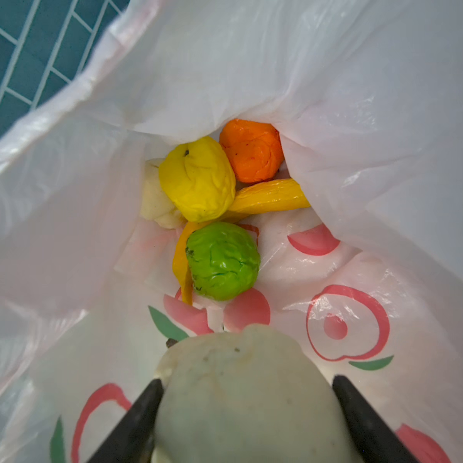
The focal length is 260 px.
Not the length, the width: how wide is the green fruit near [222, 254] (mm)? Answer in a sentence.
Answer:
The span of the green fruit near [222, 254] from edge to edge is 65 millimeters.
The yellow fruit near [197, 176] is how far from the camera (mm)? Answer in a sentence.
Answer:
The yellow fruit near [197, 176] has a depth from the camera of 217 millimeters.
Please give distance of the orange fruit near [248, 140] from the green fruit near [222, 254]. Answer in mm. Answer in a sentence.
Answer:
The vector from the orange fruit near [248, 140] to the green fruit near [222, 254] has a length of 102 millimeters.
